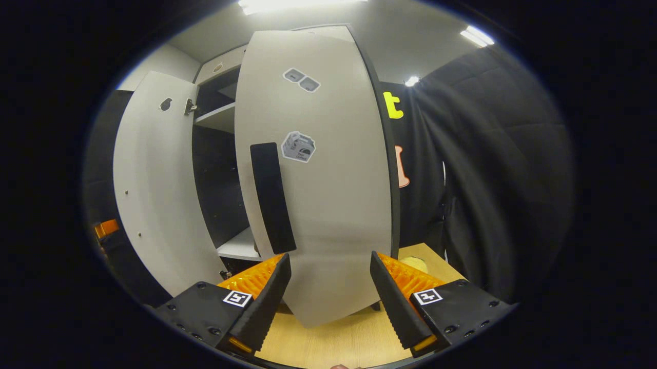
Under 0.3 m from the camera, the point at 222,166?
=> No.
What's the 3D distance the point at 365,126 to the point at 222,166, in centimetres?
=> That's roughly 49.4 cm.
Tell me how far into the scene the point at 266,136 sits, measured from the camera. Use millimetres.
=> About 235 mm.
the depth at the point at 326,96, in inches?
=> Approximately 9.8 in.
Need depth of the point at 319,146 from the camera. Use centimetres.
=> It's roughly 25.8 cm from the lens.
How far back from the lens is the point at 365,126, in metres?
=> 0.270 m.
